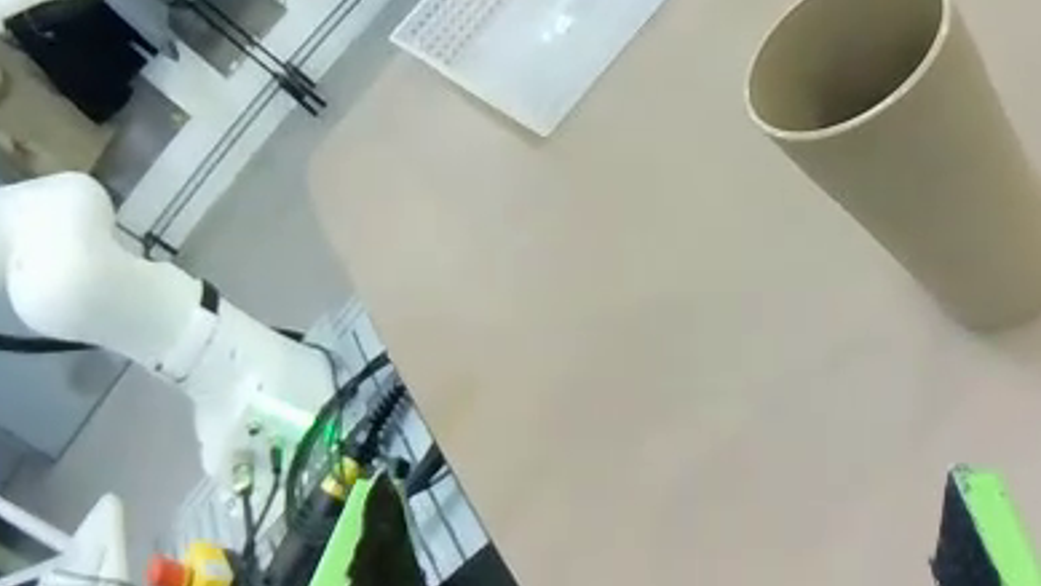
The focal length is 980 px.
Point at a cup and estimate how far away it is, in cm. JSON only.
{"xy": [911, 145], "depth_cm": 32.8}
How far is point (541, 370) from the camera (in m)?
0.604
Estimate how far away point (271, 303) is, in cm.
296.6
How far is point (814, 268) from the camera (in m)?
0.514
